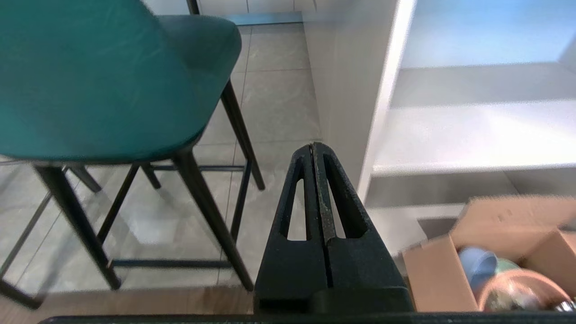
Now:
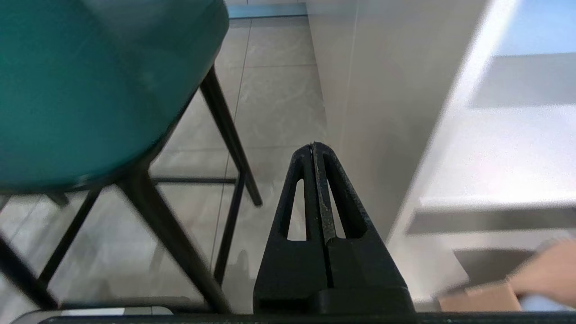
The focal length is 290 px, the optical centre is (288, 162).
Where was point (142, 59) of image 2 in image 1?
[198, 80]
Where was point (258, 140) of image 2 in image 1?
[260, 135]
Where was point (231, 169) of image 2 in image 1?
[238, 160]
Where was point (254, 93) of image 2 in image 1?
[256, 94]
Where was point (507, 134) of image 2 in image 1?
[439, 126]
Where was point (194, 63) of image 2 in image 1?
[223, 79]
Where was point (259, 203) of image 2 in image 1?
[262, 188]
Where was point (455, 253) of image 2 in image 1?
[419, 221]
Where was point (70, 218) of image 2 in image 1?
[104, 201]
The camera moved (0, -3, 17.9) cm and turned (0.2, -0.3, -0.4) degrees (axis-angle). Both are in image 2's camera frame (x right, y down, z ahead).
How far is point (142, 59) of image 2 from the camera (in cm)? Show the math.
In image 1: (198, 80)
Lens distortion: small
With the camera's turn undone = (198, 80) rotated by (-0.2, 0.3, 0.4) degrees = (200, 81)
Parallax in x = 200 − 142 = 58 px
Pixels from centre = 200 − 288 = -88 px
Depth = (focal length × move right − pixels from centre × move ahead) / parallax = (290 × 0 − (-88) × 17.9) / 58 = (0 − (-1575.2)) / 58 = 1575.2 / 58 = 27.2 cm
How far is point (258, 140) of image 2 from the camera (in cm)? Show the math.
In image 1: (260, 135)
Lens distortion: small
With the camera's turn undone = (260, 135) rotated by (-0.2, 0.3, 0.4) degrees = (262, 136)
Parallax in x = 262 − 258 = 4 px, too small to triangulate
Estimated depth ≈ 111.6 cm
